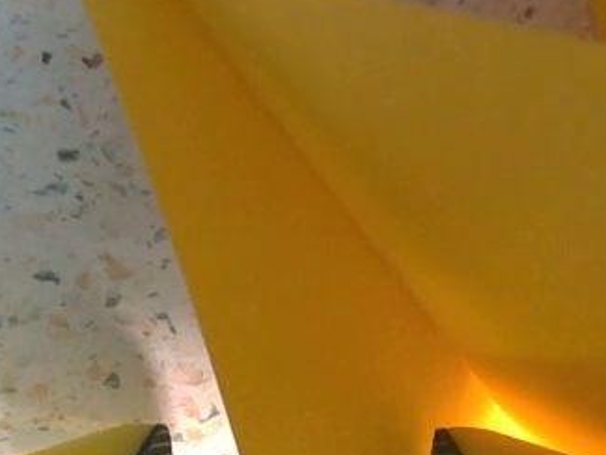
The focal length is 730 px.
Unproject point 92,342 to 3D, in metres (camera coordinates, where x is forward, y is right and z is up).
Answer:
(0.092, -0.027, -0.014)

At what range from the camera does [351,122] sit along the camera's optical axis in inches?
3.17

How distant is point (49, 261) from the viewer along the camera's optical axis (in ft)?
0.282

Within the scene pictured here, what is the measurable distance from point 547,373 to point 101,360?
0.184 feet

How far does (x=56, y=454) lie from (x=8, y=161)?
0.108 ft

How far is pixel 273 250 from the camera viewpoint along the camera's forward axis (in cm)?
8.5

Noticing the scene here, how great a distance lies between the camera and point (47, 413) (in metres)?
0.095

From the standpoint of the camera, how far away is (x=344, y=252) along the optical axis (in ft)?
0.291

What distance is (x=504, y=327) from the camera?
91 mm

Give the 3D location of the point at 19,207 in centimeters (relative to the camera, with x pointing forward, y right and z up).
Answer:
(8.2, -3.2, 0.2)

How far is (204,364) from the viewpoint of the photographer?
9.6 centimetres

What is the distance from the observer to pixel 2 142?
0.079 meters

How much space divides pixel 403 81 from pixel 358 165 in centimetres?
1.1

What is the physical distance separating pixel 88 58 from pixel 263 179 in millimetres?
23

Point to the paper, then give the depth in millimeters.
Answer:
[440, 234], 87 millimeters
